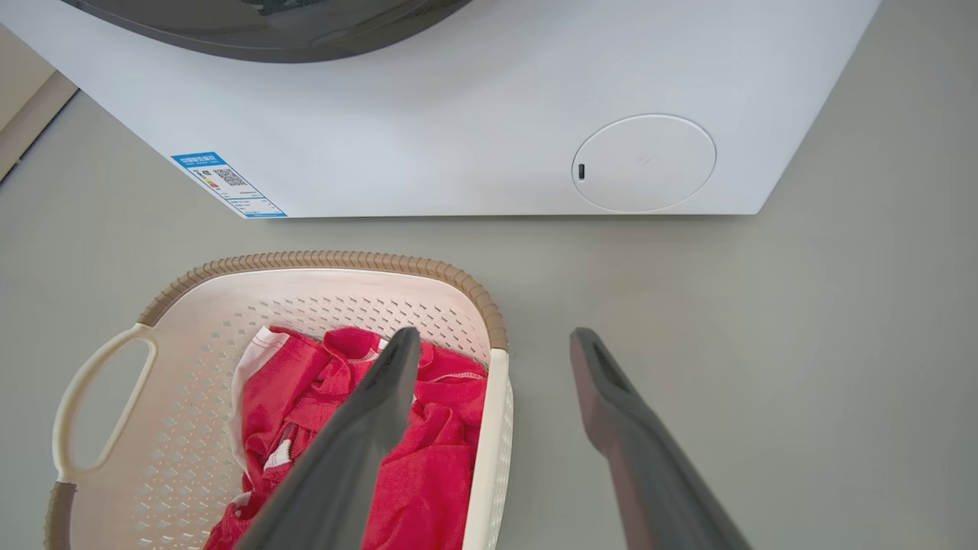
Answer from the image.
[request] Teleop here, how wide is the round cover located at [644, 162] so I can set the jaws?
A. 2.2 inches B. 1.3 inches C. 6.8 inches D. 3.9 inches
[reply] D. 3.9 inches
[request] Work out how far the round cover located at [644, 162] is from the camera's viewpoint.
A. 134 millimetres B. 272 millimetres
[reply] B. 272 millimetres
